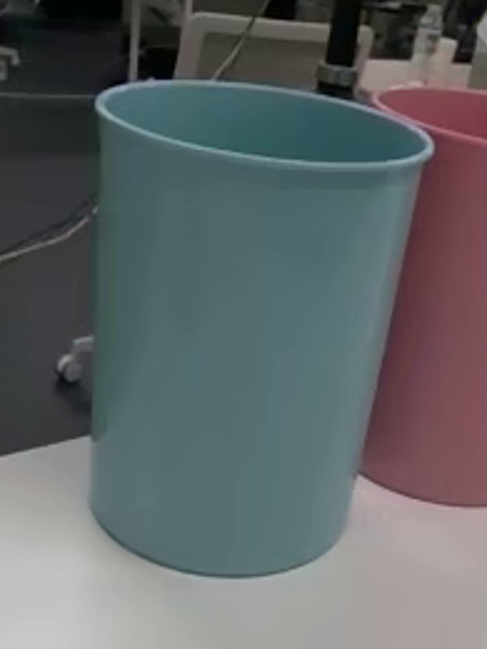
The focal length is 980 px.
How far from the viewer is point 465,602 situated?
1.635 feet

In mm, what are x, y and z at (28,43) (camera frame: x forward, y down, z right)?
(6462, -1810, -1379)

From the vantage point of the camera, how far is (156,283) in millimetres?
446

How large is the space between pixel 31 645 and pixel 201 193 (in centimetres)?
21.7

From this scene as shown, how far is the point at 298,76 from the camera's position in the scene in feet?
6.718

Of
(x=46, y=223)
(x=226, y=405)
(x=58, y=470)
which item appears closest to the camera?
(x=226, y=405)

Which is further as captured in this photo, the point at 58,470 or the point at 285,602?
the point at 58,470

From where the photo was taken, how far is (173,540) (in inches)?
19.61

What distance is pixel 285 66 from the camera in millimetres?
2028

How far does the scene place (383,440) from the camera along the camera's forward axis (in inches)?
23.32

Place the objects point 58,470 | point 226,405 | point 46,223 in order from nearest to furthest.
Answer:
point 226,405, point 58,470, point 46,223

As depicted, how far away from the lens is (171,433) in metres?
0.472

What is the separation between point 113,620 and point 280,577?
92 millimetres

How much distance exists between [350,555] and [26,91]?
16.476ft

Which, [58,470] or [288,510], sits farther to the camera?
[58,470]

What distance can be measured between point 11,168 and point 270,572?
3.733 meters

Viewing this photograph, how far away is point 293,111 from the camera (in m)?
0.555

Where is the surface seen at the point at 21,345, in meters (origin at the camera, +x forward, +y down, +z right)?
(2.596, 0.057, -0.578)

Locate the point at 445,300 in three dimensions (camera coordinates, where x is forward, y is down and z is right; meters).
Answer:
(0.536, -0.013, 0.112)

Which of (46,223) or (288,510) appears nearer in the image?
(288,510)

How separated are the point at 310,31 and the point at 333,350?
1.669 meters

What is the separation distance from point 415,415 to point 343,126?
17.2 cm

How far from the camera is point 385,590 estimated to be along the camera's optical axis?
0.503 metres
